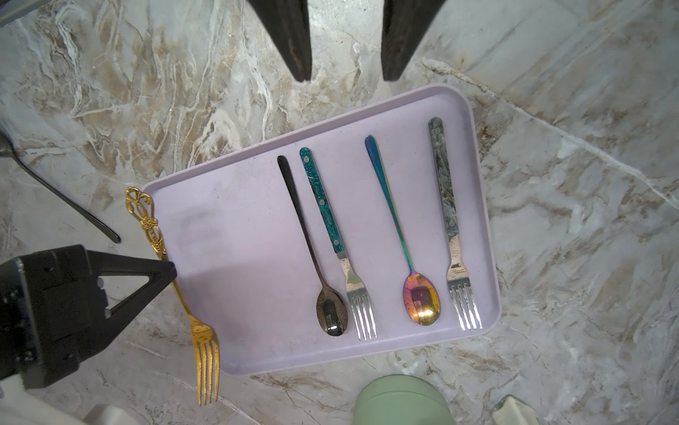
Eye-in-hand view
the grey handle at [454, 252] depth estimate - 26.1 centimetres
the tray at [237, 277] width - 27.0 centimetres
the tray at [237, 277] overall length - 38.7 centimetres
